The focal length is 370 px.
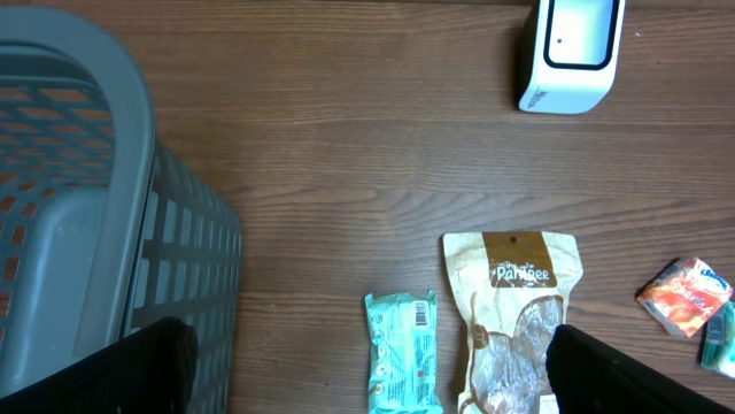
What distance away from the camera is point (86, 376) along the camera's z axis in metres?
0.063

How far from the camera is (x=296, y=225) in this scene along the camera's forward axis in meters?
0.435

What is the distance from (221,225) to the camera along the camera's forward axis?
13.00 inches

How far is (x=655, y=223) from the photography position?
0.431 m

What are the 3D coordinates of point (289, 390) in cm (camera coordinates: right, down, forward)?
(-8.6, 19.7, 40.4)

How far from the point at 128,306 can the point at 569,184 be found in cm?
45.1

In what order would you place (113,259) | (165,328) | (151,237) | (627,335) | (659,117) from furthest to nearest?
(659,117)
(627,335)
(151,237)
(113,259)
(165,328)

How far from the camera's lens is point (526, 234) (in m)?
0.419

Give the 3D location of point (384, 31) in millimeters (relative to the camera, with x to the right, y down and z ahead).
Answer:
(19, -228, 479)

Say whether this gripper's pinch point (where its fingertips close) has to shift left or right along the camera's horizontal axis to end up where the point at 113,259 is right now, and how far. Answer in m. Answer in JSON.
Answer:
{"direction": "left", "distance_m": 0.089}

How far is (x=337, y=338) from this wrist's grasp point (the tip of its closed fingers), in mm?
338

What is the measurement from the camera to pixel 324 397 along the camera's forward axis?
0.402m

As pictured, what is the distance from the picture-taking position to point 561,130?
0.453 m

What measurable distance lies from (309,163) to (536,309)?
0.978 ft

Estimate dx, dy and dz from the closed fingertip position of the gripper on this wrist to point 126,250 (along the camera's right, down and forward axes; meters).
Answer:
(-0.084, -0.019, 0.035)

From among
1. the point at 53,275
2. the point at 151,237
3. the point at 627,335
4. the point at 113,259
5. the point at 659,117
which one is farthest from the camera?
the point at 659,117

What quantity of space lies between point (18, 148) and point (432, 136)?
1.271 ft

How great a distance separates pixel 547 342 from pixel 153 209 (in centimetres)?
37.1

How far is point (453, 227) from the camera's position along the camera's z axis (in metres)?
0.433

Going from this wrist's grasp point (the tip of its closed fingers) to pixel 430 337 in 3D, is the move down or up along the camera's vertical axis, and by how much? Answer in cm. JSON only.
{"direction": "down", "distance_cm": 10.1}

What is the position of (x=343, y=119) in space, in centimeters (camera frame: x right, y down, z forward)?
(-3.1, -11.0, 45.8)

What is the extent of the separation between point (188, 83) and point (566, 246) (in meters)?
0.495

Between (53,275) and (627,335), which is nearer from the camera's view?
(53,275)

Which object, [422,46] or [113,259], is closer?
[113,259]

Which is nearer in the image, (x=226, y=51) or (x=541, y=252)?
(x=541, y=252)

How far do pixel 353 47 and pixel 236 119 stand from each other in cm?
17.3

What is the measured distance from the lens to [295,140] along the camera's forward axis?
45.4 centimetres
